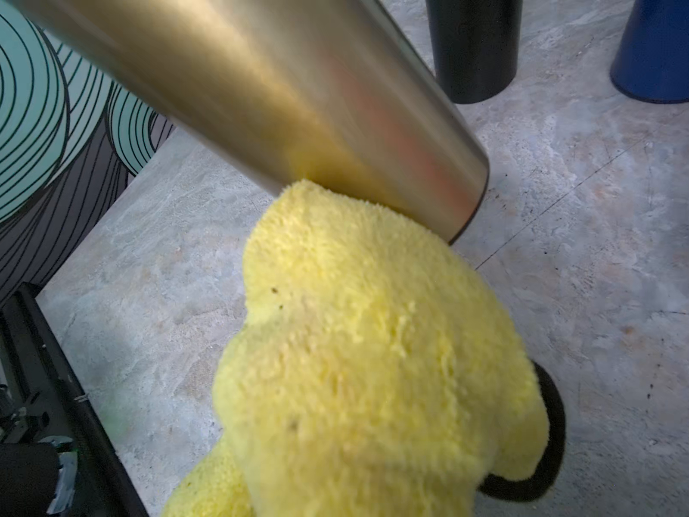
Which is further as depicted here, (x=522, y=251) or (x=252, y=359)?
(x=522, y=251)

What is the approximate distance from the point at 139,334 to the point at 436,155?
0.314 meters

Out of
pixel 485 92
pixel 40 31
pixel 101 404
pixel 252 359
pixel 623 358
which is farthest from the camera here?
pixel 40 31

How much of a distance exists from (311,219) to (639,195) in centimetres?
20.7

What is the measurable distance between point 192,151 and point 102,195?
0.592ft

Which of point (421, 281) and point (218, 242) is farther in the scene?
point (218, 242)

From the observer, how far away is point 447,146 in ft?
0.294

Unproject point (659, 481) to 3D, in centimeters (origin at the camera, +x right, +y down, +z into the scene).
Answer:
(13.2, 8.7, 11.9)

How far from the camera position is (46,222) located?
0.418 meters

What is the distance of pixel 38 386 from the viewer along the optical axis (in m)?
0.294

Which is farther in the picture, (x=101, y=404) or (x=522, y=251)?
(x=101, y=404)

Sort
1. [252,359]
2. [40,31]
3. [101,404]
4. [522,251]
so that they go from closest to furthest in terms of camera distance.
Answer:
[252,359], [522,251], [101,404], [40,31]

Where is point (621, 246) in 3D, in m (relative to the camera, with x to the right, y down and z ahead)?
(0.156, -0.006, 0.160)

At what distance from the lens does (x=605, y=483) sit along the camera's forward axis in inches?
4.92

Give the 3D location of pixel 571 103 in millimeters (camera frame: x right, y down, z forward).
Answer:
(168, -107, 210)

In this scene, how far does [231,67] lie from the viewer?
0.072 meters

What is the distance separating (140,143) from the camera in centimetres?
47.3

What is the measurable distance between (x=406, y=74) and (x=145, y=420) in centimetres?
29.0

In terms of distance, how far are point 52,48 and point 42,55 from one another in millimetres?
14

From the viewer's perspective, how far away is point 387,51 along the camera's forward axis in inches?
3.13

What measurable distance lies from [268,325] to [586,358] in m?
0.166

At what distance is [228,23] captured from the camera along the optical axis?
0.068 meters

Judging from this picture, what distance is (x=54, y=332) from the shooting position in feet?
1.110
